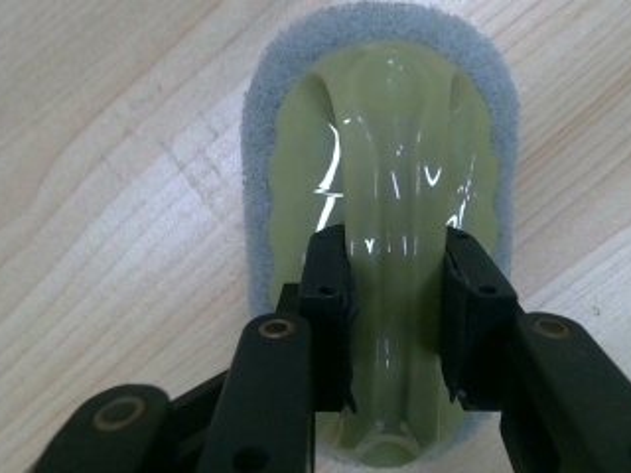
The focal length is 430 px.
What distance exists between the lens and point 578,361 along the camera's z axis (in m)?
0.06

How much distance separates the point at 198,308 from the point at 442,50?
0.12 meters

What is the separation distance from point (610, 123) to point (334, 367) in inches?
5.02

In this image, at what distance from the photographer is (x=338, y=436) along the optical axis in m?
0.09

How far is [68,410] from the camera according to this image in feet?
0.54

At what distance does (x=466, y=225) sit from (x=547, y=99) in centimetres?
6.6

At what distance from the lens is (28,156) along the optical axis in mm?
149

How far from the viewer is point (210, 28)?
0.14m

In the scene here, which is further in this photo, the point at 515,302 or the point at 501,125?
the point at 501,125

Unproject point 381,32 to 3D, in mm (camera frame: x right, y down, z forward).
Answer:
(18, -55, 115)

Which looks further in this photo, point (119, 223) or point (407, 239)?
point (119, 223)

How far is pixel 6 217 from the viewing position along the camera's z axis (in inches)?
6.03

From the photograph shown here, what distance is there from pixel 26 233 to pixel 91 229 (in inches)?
0.89

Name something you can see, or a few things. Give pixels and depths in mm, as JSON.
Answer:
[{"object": "glossy pale green handle", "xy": [391, 148], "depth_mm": 85}]

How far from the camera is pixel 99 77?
144 millimetres

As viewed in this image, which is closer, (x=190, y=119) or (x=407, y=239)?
(x=407, y=239)

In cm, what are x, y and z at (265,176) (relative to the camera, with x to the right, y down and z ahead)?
(-1.4, -1.7, 12.6)

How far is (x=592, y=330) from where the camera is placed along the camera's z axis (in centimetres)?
14.5
